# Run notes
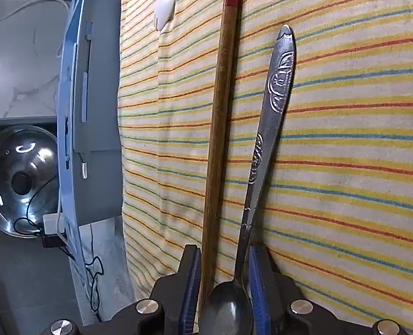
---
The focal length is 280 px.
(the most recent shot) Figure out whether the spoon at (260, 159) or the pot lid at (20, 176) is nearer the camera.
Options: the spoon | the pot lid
the spoon
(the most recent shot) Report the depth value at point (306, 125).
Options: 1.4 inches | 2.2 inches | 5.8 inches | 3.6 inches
3.6 inches
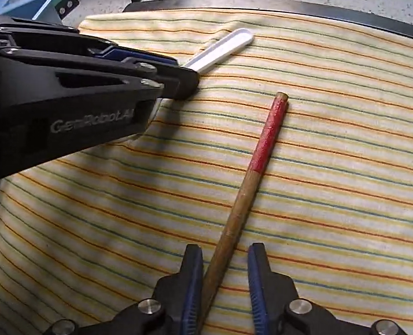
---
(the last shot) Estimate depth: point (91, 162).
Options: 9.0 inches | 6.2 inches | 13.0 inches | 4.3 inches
6.2 inches
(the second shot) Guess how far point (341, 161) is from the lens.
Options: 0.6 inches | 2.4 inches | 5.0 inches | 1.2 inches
5.0 inches
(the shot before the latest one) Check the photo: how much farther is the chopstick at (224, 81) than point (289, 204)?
0.9 inches
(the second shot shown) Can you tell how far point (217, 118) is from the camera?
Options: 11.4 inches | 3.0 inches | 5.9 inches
5.9 inches
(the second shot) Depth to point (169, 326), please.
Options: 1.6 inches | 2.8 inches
2.8 inches
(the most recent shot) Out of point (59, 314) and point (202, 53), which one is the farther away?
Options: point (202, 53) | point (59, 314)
point (202, 53)
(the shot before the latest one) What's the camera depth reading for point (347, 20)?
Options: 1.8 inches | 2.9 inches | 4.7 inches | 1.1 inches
2.9 inches
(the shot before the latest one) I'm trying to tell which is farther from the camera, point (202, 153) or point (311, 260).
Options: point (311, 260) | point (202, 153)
point (202, 153)
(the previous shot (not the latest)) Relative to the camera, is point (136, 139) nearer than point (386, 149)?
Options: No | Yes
No
